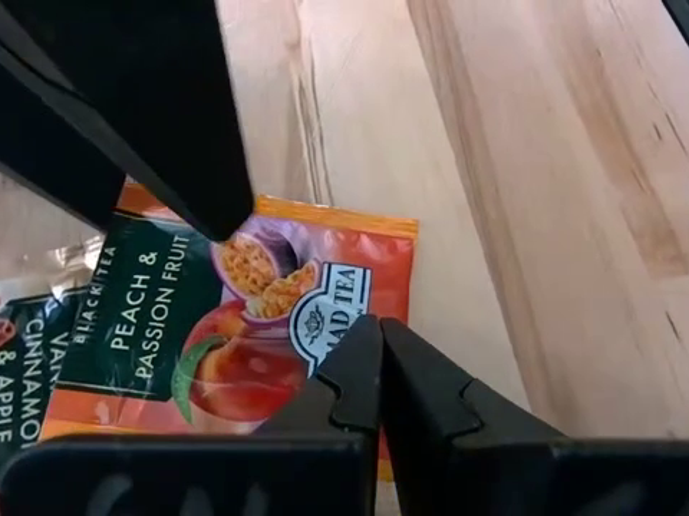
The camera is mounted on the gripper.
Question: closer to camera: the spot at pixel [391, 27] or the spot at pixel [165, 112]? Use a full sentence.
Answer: Checking the spot at pixel [391, 27] against the spot at pixel [165, 112], the one with less depth is the spot at pixel [165, 112].

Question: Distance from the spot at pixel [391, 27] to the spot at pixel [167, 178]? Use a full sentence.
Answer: Going straight from the spot at pixel [167, 178] to the spot at pixel [391, 27] covers 125 mm.

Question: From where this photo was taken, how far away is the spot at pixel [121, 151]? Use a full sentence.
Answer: The distance between the lens and the spot at pixel [121, 151] is 70 mm.

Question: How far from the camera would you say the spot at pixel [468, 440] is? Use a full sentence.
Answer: The camera depth at the spot at pixel [468, 440] is 57 mm.

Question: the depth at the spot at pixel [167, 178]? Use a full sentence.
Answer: The camera is separated from the spot at pixel [167, 178] by 76 mm.

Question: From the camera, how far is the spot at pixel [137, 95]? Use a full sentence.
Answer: Relative to the camera, the spot at pixel [137, 95] sits at a depth of 63 mm.

